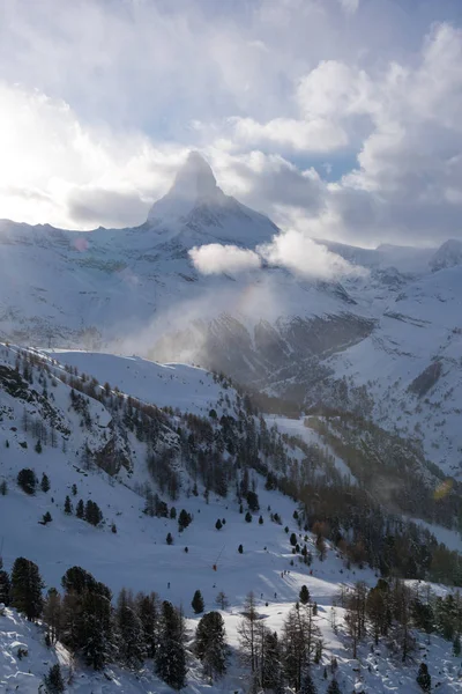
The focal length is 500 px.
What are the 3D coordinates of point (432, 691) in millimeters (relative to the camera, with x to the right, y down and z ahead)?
(25194, 42952, 62906)

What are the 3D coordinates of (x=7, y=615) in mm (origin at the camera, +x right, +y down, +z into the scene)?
(-22538, 27081, 50750)

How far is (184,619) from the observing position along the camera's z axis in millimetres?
64062

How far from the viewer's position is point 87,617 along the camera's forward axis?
173 feet

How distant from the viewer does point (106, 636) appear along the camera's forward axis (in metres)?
53.4

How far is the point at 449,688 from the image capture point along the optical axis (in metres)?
63.2

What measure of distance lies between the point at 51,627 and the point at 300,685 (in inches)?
1155

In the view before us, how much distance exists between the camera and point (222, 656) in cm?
5828

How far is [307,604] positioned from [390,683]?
17656 mm

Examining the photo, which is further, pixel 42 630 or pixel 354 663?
pixel 354 663

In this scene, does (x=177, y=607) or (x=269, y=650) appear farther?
(x=177, y=607)

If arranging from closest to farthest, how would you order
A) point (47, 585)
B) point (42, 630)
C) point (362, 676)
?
point (42, 630), point (362, 676), point (47, 585)

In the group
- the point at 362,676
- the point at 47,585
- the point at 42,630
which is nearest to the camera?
the point at 42,630

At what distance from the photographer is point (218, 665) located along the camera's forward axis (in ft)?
190

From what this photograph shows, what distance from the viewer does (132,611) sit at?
190ft

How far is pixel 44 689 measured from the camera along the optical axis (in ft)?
140

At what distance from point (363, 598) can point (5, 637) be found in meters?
49.6

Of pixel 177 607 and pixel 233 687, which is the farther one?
pixel 177 607

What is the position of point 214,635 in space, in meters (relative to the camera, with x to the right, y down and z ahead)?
(-1.95, 33.55, 58.59)

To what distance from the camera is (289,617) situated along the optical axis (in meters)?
63.4

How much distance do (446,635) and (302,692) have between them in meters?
28.9

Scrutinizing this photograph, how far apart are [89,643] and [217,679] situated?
53.4 ft

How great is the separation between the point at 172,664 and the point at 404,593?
40.9 m
